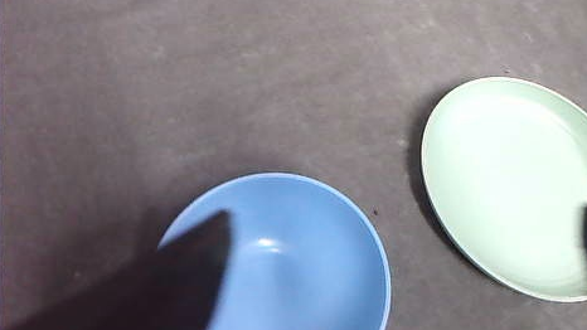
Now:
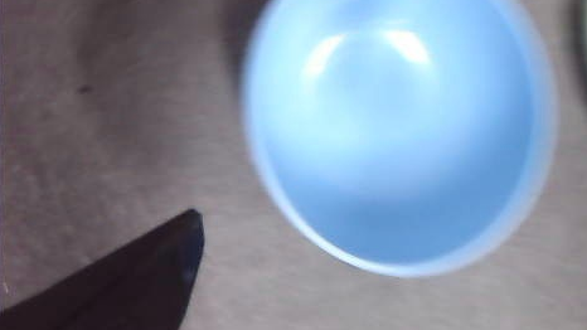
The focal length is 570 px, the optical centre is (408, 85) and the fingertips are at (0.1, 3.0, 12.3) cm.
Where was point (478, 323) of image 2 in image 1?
out of view
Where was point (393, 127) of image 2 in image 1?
[282, 314]
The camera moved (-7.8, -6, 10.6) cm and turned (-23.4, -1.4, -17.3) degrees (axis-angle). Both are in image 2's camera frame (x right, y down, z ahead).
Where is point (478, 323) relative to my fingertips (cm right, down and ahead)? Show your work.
Match in image 1: out of view, so can't triangulate
Estimated depth ~ 30.0 cm
Right of the camera ~ 3.6 cm
Down from the camera ~ 12.4 cm
Offset = (right, down, depth) - fingertips = (3.6, 12.4, 30.0) - (0.1, 3.0, 12.3) = (3.5, 9.4, 17.7) cm
Would closing now pinch that exact spot? no
